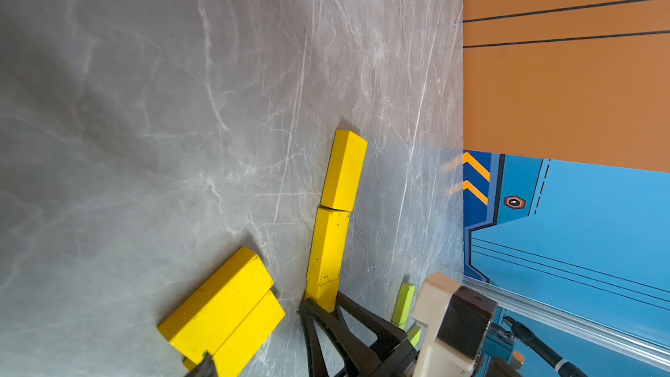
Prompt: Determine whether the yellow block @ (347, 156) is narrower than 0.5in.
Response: No.

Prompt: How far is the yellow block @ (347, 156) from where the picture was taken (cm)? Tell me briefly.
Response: Relative to the camera, the yellow block @ (347, 156) sits at a depth of 22.3cm.

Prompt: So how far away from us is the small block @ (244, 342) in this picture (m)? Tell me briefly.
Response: Looking through the camera, the small block @ (244, 342) is about 0.176m away.

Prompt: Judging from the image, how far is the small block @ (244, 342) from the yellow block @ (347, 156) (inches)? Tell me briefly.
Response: The small block @ (244, 342) and the yellow block @ (347, 156) sit about 5.7in from each other.

